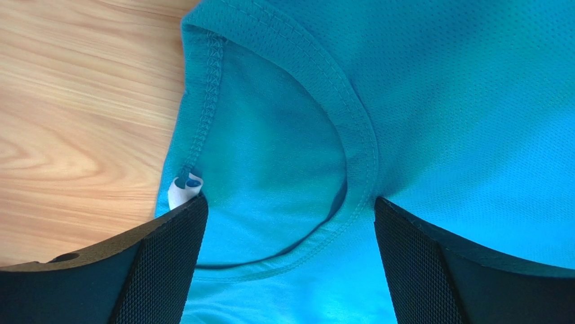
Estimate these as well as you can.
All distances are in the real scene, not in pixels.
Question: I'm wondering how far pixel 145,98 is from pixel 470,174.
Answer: Looks like 14.2 cm.

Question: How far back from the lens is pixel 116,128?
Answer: Pixel 116,128 sits about 12.1 cm away.

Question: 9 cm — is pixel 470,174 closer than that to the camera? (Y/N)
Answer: N

